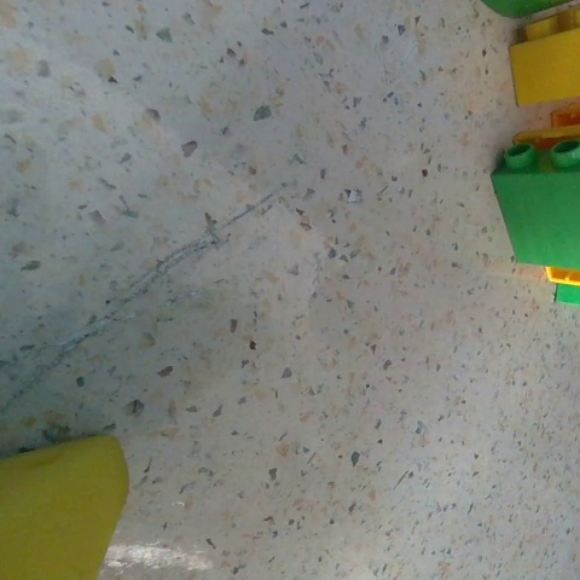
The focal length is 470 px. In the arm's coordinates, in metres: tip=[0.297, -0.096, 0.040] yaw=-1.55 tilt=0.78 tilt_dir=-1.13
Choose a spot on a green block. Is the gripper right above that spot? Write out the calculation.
Green block: at (554, 192)
Going straight down, the gripper lands at: (271, 411)
Error right in the picture: about 0.087 m
Error up in the picture: about 0.053 m
Picture right, in the arm's axes = (cos(yaw), sin(yaw)) = (cos(-1.55), sin(-1.55)) = (0.021, -1.000)
Picture up, in the arm's axes = (-sin(yaw), cos(yaw)) = (1.000, 0.021)
Move = error right * picture right + error up * picture up = 0.087 * (0.021, -1.000) + 0.053 * (1.000, 0.021) = (0.055, -0.086) m
Goal = tip + move = (0.297, -0.096) + (0.055, -0.086) = (0.352, -0.182) m
Distance to move = sqrt(0.055^2 + (-0.086)^2) = 0.102 m
Lined up (within 0.02 m)? 0.102 >= 0.02, so no
